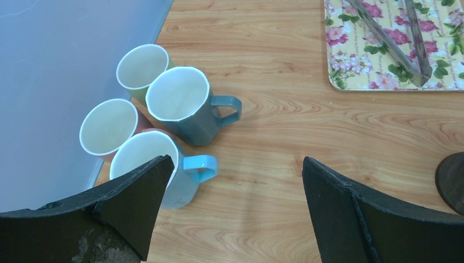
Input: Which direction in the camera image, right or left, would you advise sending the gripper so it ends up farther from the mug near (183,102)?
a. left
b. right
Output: b
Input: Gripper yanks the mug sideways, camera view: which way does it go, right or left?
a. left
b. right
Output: b
